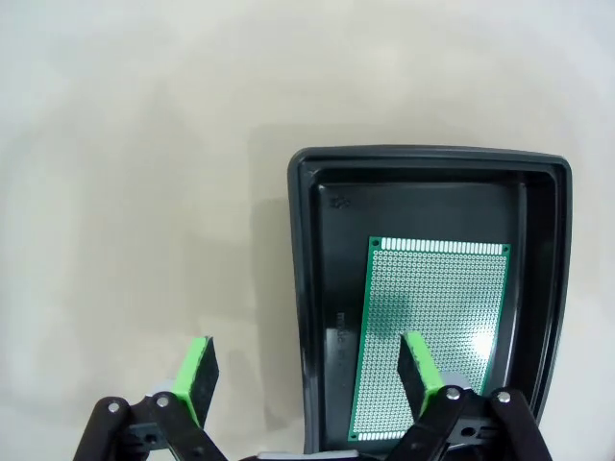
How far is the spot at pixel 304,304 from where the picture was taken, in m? The camera is 0.135 m from the spot at pixel 304,304.
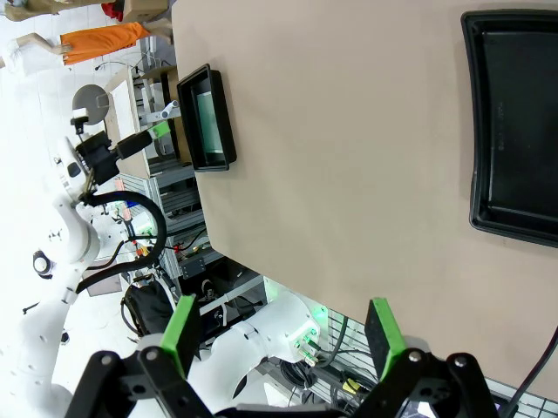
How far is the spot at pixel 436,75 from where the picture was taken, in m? The camera is 0.250 m from the spot at pixel 436,75.
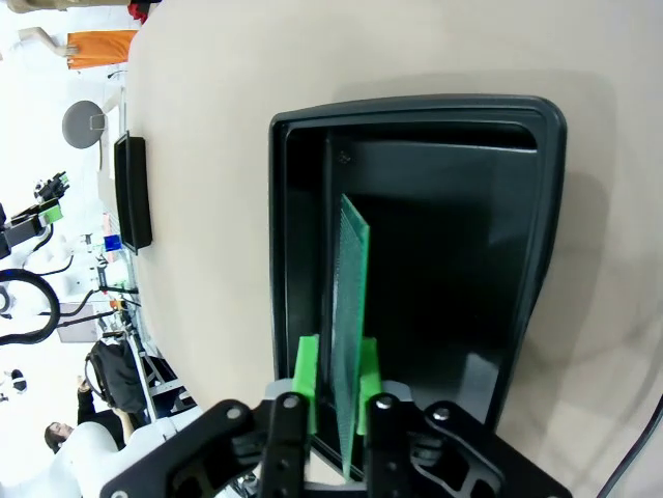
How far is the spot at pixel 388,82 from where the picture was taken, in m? The camera is 0.155 m from the spot at pixel 388,82.
